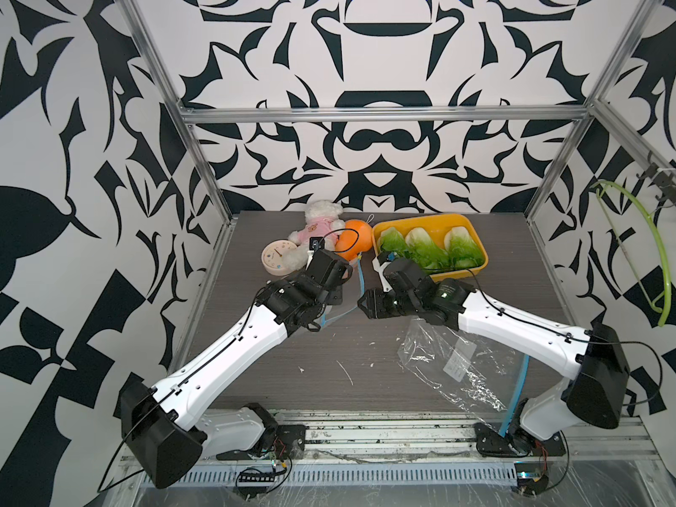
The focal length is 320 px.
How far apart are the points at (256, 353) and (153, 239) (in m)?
0.585
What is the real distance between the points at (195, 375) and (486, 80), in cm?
96.7
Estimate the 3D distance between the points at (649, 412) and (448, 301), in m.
0.647
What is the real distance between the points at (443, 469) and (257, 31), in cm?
112.8
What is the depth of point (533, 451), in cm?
66.7
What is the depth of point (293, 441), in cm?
74.6
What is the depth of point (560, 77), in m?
0.889
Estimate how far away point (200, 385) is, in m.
0.416
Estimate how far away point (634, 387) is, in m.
0.805
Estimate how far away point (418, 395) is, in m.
0.831
